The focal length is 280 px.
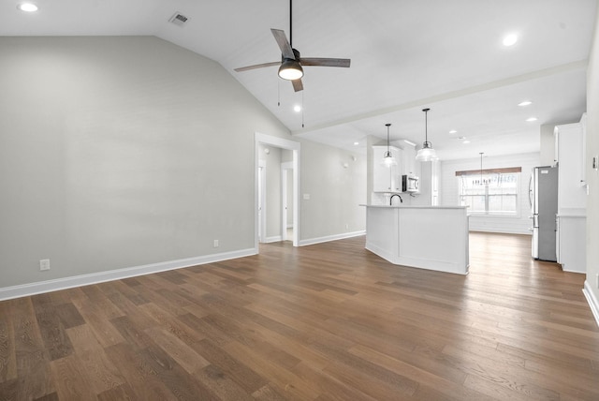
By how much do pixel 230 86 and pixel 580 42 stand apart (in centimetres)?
512

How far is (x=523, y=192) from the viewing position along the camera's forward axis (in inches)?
362

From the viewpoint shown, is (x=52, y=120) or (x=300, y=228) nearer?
(x=52, y=120)

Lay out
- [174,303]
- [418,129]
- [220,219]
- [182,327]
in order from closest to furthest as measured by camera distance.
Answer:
[182,327] < [174,303] < [220,219] < [418,129]

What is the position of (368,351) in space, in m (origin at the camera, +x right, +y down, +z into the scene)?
(0.50, 1.10, 2.01)

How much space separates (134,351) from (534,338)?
3.09 m

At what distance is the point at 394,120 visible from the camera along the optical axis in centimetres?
571

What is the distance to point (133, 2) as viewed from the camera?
3.33 metres

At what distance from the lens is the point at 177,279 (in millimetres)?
3939

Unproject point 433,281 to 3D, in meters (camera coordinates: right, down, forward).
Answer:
(1.81, 1.09, 3.71)

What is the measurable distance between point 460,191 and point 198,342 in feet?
36.0

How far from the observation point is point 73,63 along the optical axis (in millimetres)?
3625

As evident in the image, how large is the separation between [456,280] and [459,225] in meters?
0.81

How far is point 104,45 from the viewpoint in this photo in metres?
3.87

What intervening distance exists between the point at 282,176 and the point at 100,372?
21.4ft

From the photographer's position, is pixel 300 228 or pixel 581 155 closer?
pixel 581 155

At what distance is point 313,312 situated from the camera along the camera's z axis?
2729 mm

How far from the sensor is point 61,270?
3.54 meters

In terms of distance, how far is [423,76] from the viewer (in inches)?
169

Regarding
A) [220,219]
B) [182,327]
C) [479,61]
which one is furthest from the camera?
[220,219]

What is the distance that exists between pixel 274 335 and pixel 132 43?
4.57 meters

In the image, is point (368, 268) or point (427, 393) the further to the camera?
point (368, 268)

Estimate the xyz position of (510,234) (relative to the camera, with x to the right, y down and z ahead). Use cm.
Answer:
(700, 113, 914)
